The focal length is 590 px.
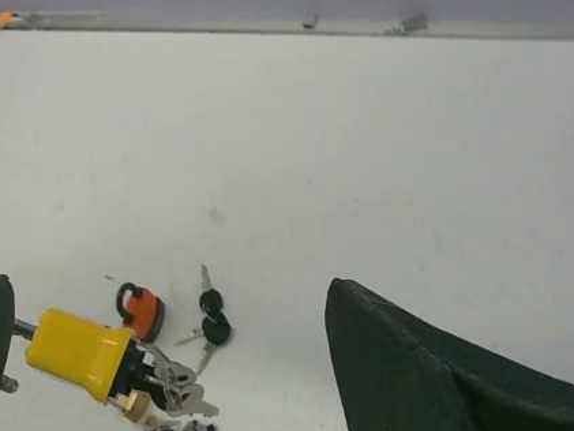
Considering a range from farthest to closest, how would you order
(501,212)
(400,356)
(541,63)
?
(541,63) > (501,212) > (400,356)

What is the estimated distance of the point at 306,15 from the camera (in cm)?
75.7

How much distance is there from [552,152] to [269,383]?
0.330m

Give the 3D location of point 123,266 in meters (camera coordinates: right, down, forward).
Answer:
(-0.173, 0.054, 0.606)

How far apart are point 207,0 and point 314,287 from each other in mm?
435

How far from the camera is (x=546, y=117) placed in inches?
23.75

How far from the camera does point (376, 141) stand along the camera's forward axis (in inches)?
24.67

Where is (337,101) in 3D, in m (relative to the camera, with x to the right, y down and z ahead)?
(0.052, -0.124, 0.665)

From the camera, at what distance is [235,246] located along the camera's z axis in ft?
1.946

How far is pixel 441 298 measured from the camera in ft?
1.736

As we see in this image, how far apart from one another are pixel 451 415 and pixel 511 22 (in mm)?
678

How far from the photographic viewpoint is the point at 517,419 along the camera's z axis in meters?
0.073

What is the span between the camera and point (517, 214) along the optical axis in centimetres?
55.6

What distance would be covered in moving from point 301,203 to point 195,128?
0.171 metres

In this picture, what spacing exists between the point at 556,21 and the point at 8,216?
646mm

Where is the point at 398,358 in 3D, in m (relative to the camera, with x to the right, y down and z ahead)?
(0.019, 0.024, 0.107)

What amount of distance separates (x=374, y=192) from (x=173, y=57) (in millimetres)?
336

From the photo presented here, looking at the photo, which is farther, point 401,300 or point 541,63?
point 541,63

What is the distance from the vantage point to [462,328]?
20.20 inches

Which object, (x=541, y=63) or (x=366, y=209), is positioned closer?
(x=366, y=209)

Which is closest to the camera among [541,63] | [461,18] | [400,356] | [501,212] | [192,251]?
[400,356]

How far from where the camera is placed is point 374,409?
11.9 cm

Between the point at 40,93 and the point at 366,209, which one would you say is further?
the point at 40,93
